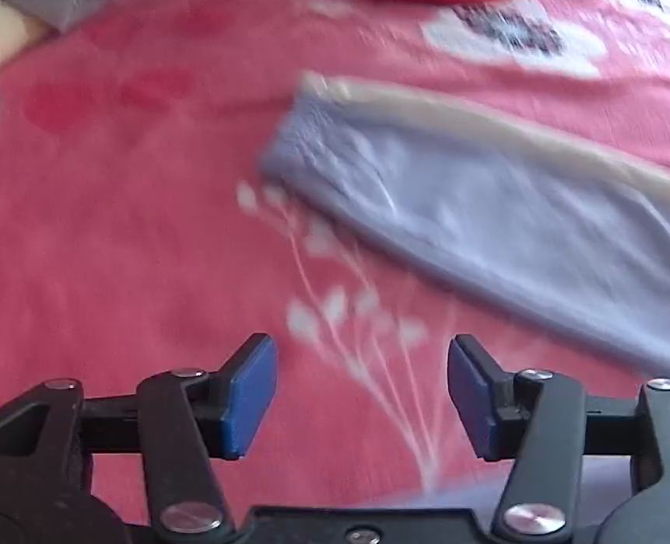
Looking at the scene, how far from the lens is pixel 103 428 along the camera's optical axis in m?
0.09

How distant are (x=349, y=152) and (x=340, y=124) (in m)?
0.02

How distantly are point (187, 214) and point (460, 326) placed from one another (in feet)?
0.46

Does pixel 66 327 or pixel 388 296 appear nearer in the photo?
pixel 66 327

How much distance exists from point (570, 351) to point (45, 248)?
0.817 feet

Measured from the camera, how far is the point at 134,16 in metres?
0.38

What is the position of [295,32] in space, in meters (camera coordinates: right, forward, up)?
(-0.031, 0.406, 0.178)

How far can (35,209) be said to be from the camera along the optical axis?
0.825 feet

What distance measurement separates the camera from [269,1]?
1.427ft

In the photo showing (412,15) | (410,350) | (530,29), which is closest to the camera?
(410,350)

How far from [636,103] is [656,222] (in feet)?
0.58

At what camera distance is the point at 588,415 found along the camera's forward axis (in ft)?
0.30

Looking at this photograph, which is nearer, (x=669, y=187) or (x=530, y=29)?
(x=669, y=187)

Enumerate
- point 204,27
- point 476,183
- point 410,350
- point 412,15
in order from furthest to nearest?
point 412,15, point 204,27, point 476,183, point 410,350

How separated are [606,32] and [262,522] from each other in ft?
2.20

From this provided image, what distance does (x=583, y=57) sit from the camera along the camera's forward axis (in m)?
0.50

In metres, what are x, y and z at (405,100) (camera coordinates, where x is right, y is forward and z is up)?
(0.043, 0.343, 0.105)

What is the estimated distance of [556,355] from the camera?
25.9 cm

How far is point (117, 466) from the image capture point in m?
0.19

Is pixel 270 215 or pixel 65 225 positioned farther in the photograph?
pixel 270 215

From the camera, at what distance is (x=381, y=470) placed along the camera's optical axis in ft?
0.68

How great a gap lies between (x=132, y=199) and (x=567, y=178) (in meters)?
0.25

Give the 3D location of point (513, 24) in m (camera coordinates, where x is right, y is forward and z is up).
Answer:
(0.179, 0.524, 0.246)
